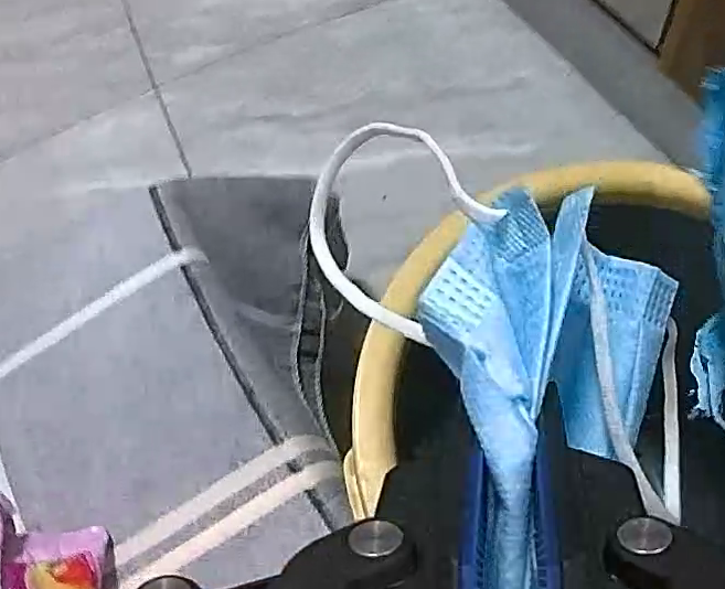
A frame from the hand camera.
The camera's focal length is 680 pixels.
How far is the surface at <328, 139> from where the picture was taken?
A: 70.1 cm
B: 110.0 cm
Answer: A
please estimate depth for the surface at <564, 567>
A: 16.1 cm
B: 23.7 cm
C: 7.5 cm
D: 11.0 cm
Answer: C
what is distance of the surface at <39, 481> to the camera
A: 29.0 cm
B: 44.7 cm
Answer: A
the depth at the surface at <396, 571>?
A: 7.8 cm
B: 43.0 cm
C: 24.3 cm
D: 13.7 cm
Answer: A
